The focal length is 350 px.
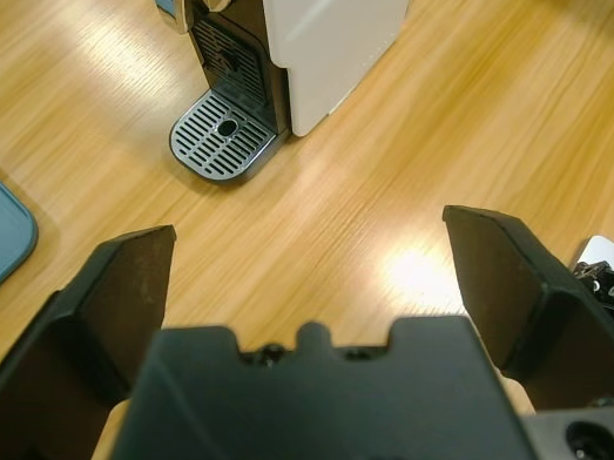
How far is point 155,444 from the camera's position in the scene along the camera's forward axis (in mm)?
45

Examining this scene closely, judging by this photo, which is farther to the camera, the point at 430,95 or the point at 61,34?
the point at 61,34

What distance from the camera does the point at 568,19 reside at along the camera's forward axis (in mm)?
411

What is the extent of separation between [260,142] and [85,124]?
18.8cm

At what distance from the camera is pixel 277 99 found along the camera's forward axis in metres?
0.288

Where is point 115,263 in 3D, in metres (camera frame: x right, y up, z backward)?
(-0.050, -0.009, -0.092)

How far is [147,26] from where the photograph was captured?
40.6 centimetres

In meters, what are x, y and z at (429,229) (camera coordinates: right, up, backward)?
(0.114, 0.000, -0.325)

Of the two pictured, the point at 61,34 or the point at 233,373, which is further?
the point at 61,34

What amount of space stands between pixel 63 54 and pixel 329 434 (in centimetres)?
49.2

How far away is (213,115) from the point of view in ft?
1.097

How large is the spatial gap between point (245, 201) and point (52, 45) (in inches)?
11.58

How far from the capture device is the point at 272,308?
300mm

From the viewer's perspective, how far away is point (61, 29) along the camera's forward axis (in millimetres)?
405

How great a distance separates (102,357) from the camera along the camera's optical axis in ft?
0.269

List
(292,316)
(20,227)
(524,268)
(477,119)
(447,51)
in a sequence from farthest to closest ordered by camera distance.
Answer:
(447,51), (477,119), (20,227), (292,316), (524,268)

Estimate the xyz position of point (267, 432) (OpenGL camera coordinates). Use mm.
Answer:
(-5, -27, -45)

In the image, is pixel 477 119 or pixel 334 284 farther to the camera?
pixel 477 119

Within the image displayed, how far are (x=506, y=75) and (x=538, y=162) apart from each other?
10.6 centimetres

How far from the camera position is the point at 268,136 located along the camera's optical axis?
0.328 meters

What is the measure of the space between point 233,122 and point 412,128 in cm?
17.9

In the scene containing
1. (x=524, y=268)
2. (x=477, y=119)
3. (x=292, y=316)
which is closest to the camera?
(x=524, y=268)
